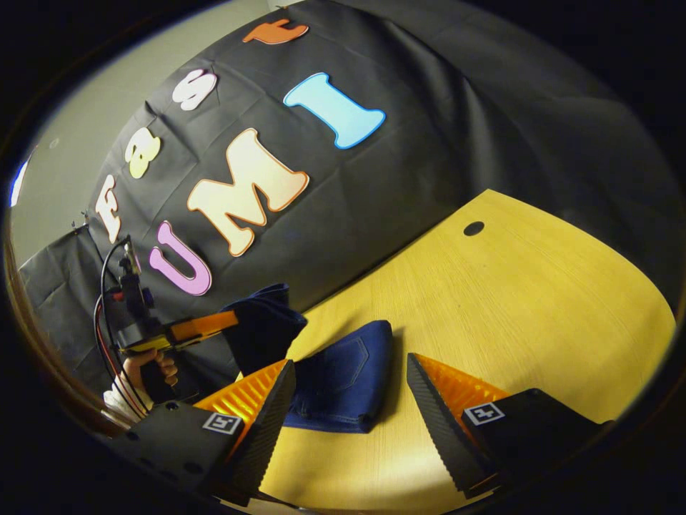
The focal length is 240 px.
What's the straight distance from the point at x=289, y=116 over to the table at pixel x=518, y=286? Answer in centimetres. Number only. 70.7
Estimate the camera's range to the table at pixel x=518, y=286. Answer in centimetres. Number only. 28.6
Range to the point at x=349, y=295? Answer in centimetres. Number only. 68.8
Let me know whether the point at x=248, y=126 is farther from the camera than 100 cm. no
